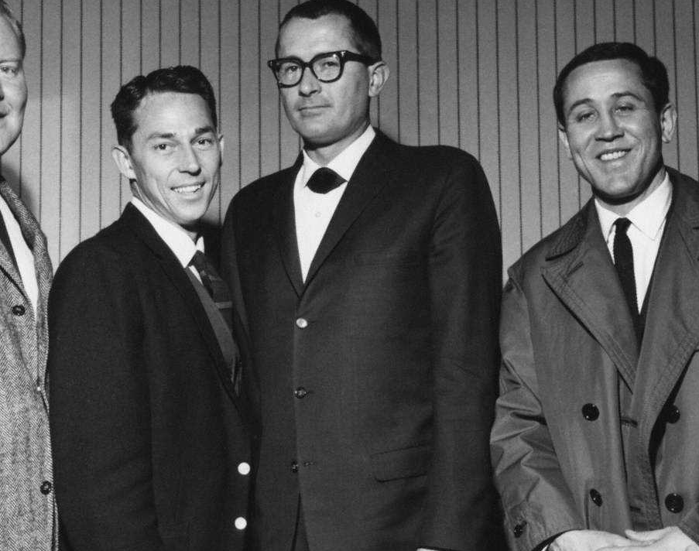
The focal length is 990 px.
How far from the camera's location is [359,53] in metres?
2.98

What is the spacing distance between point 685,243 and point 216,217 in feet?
6.66

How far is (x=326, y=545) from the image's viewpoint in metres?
2.53

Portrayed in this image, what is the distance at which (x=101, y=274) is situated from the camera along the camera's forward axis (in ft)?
7.68

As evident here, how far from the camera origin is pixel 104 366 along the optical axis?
89.0 inches

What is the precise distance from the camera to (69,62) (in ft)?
13.1

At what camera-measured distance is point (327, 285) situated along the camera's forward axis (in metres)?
2.68

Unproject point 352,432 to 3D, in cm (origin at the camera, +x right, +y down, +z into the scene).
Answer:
(1, 41, 259)

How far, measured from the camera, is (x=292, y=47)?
2970mm

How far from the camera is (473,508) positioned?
2.49m

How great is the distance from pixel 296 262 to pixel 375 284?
0.25 m

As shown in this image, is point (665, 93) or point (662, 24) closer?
point (665, 93)

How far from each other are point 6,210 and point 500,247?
4.46 ft

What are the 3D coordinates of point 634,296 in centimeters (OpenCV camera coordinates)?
(75, 5, 263)

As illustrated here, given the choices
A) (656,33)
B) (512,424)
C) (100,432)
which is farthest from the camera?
(656,33)

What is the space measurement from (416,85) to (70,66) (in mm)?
1408

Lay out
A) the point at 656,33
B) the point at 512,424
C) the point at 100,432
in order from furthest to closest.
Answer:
the point at 656,33 → the point at 512,424 → the point at 100,432

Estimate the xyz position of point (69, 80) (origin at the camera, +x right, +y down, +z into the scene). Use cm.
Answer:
(-113, -79, 398)

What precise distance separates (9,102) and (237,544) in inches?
50.0

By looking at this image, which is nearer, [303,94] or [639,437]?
[639,437]

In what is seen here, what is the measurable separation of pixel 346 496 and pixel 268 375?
1.30ft

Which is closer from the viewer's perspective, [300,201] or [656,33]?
[300,201]

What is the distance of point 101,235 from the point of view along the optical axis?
2.46 metres
